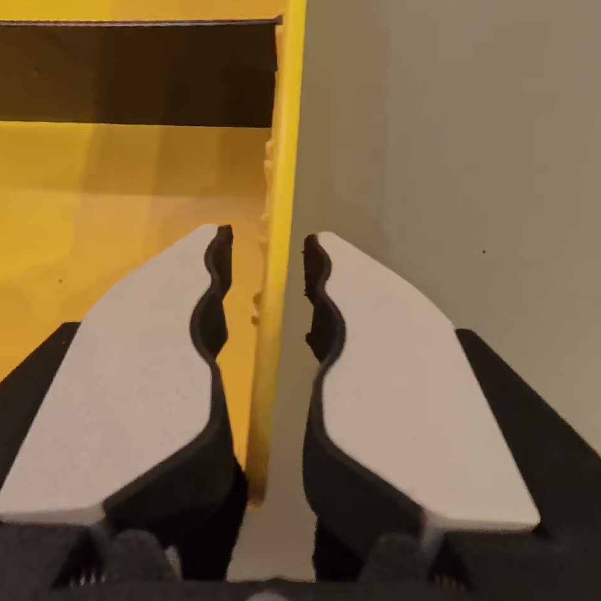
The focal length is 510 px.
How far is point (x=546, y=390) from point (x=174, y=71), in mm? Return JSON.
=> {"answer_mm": 190}
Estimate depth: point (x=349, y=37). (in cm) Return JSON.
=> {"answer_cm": 23.9}
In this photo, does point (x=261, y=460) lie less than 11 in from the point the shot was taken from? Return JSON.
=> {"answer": true}
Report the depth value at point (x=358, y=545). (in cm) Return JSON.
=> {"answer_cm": 7.7}
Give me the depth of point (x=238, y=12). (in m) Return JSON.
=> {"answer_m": 0.241}
